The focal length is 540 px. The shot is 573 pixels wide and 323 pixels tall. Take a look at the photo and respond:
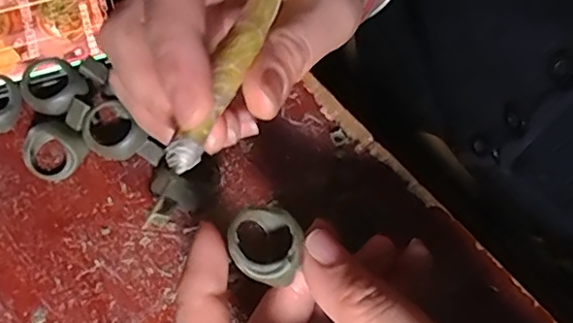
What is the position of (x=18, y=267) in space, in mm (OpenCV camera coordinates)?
(-109, 43, 218)

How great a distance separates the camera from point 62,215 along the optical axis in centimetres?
22.8

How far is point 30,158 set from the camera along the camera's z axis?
0.762 ft

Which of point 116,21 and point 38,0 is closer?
point 116,21

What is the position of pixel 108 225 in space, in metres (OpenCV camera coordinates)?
(-0.075, 0.027, 0.227)

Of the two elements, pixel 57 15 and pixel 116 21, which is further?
pixel 57 15

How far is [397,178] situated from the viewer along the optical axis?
24.0 cm

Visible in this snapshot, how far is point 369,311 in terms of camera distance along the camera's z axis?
155mm

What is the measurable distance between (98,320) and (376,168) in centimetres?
13.2

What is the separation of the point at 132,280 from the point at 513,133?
177mm

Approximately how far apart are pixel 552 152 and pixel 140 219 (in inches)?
6.95

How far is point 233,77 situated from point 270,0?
0.031 m

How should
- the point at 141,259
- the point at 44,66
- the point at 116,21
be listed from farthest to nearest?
the point at 44,66
the point at 141,259
the point at 116,21

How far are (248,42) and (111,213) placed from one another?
10.6cm

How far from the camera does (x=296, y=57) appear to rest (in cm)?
18.1

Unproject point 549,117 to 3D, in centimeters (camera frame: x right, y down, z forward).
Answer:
(10.7, -1.8, 22.5)

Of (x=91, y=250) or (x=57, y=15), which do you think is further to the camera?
(x=57, y=15)

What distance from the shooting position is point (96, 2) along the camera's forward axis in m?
0.261

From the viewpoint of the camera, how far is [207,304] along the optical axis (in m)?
0.160

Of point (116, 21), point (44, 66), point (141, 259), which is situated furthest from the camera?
point (44, 66)

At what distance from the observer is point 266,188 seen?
0.770 ft

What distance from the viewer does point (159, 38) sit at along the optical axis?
15.3cm

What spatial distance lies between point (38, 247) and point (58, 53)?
0.090 metres
